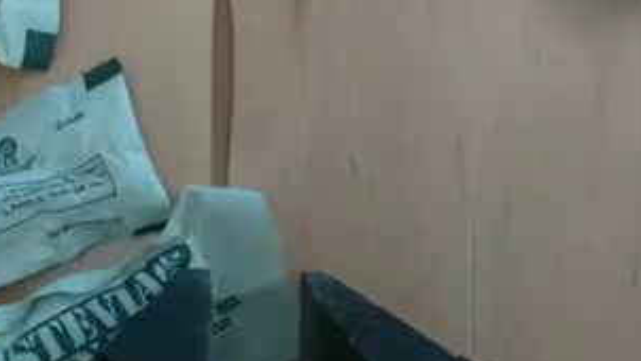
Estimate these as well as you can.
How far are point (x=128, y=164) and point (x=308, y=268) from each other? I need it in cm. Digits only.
3.3

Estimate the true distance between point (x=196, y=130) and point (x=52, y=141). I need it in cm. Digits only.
2.3

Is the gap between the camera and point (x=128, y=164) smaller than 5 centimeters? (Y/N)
N

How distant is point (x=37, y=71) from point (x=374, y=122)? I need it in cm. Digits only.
5.7

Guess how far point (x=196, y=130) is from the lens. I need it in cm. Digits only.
11.2

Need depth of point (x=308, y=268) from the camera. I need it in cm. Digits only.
11.1

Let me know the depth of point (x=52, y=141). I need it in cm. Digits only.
10.6

